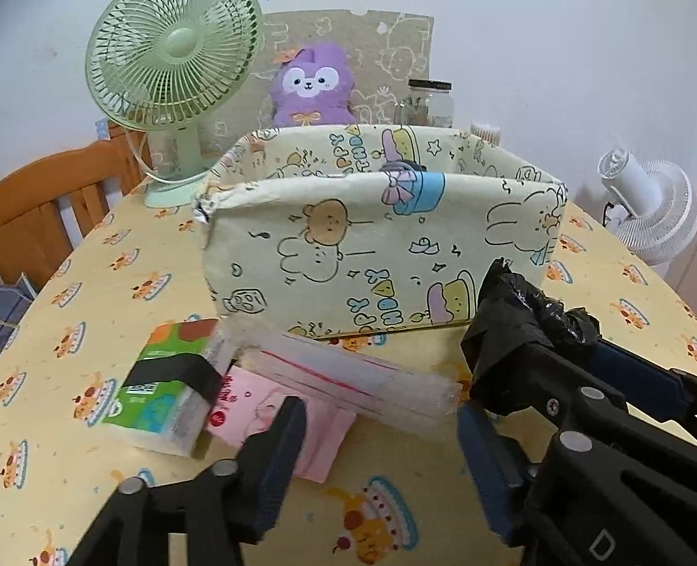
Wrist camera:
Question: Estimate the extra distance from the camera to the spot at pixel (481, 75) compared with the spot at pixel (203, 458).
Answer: 40.4 centimetres.

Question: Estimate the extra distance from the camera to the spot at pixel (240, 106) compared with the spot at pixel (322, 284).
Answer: 38.0 centimetres.

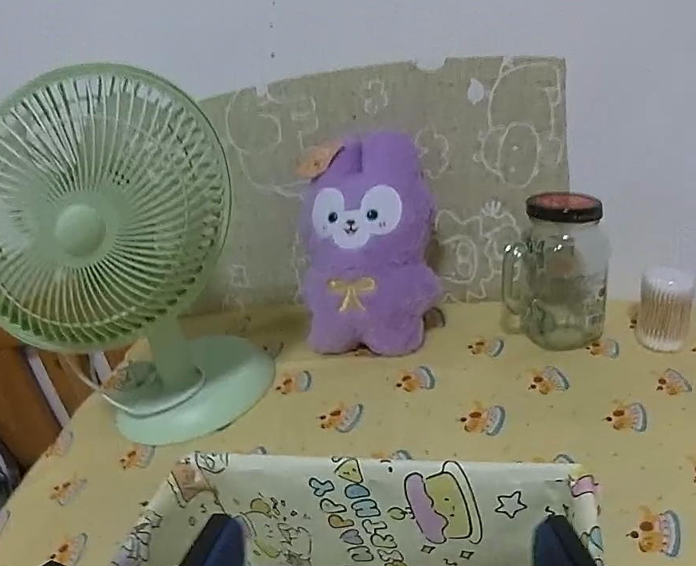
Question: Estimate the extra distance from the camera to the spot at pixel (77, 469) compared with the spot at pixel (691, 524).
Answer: 16.4 centimetres.

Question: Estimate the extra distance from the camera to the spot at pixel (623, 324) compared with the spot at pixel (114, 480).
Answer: 9.6 centimetres.

